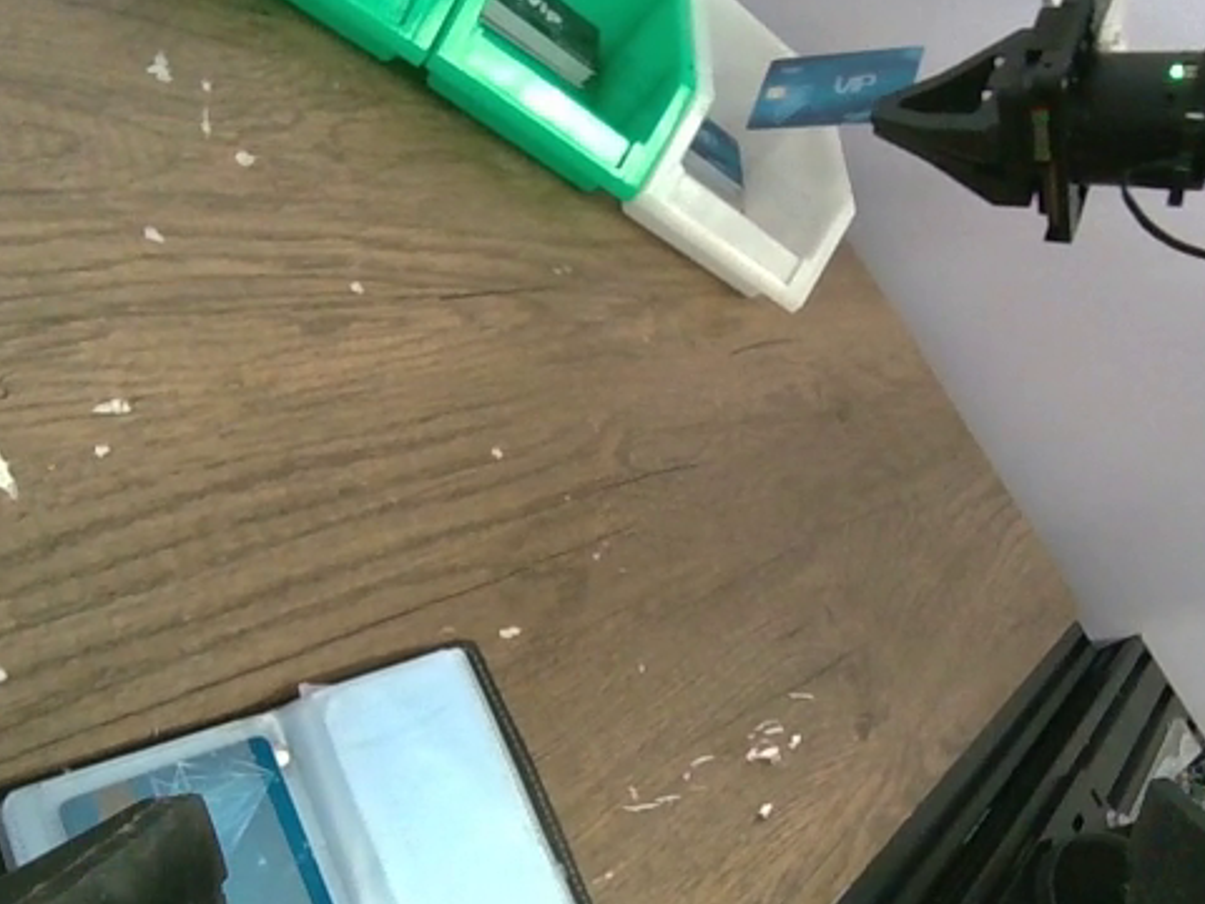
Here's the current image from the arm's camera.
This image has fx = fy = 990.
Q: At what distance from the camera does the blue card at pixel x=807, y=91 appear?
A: 51.5 cm.
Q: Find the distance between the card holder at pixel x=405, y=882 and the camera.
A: 27.5 cm.
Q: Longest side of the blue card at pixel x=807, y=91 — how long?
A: 8.1 cm.
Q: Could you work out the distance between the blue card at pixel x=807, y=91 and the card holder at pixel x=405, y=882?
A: 42.5 cm.
